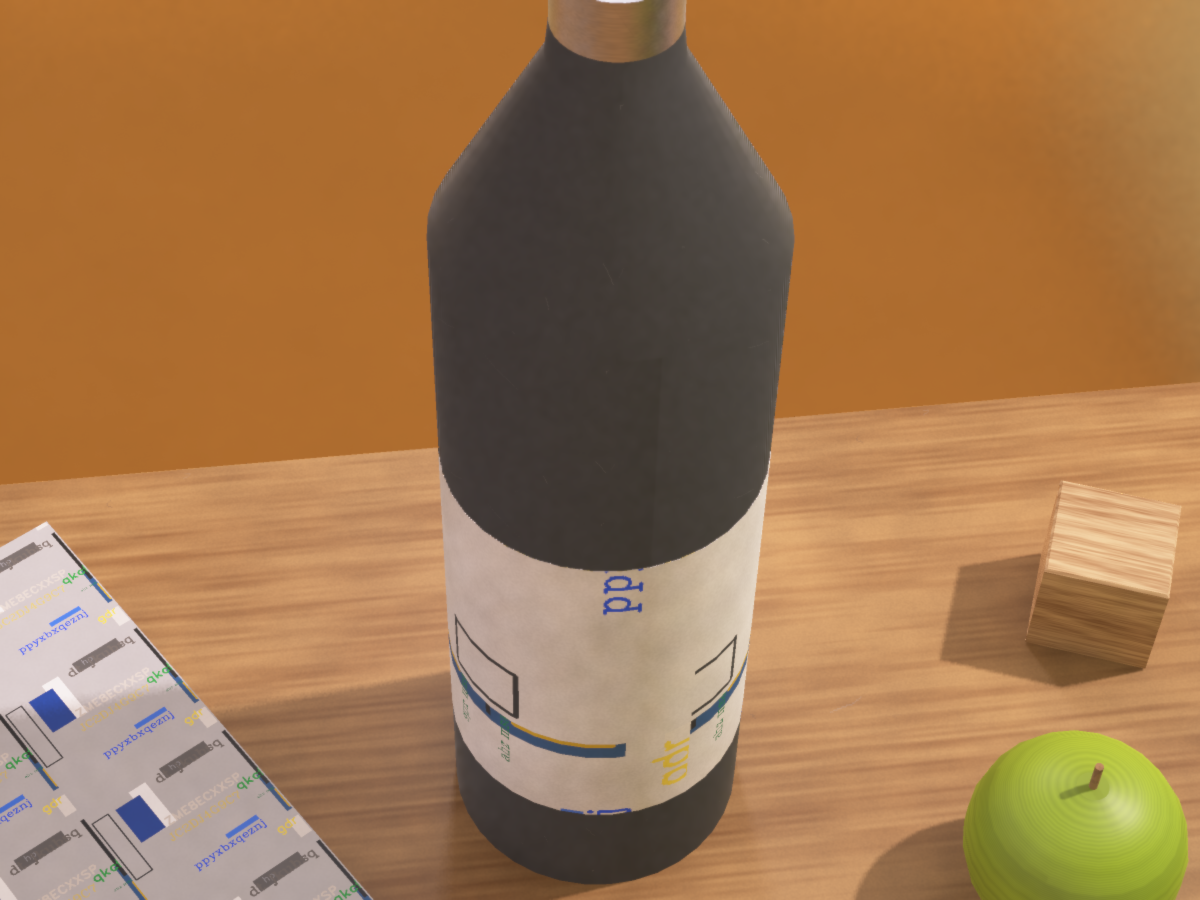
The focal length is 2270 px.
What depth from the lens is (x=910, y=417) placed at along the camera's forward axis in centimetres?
81.7

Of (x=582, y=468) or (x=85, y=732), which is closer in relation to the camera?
(x=582, y=468)

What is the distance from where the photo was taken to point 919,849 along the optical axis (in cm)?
70.1

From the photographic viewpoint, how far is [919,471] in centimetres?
80.1

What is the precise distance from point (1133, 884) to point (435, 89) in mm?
562

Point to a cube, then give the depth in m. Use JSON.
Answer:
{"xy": [1104, 574], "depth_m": 0.722}

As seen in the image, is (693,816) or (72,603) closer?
(693,816)

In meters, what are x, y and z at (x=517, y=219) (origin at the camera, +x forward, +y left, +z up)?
(0.510, 0.019, 0.052)

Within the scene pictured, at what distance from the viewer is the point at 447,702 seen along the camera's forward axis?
73.3 centimetres

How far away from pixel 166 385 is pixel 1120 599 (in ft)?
2.018

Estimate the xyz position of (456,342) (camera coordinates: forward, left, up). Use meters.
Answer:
(0.538, 0.034, 0.025)

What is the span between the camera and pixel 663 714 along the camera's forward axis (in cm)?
62.8

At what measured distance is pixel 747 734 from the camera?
72.7cm

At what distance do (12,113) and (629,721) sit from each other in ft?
1.805

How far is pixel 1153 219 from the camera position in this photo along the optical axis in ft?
3.907

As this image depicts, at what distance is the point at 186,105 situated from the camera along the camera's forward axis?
1.051 meters

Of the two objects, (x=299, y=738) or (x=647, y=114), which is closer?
(x=647, y=114)

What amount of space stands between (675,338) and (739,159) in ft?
0.144
